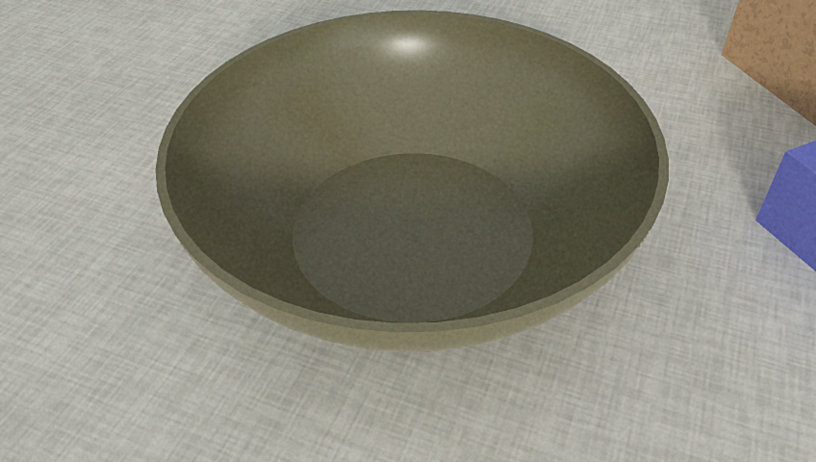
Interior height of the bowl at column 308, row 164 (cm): 4
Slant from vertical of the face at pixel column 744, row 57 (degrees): 0
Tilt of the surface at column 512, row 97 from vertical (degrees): 40
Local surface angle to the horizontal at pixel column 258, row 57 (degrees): 80
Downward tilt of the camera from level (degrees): 45
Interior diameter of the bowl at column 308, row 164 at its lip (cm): 16
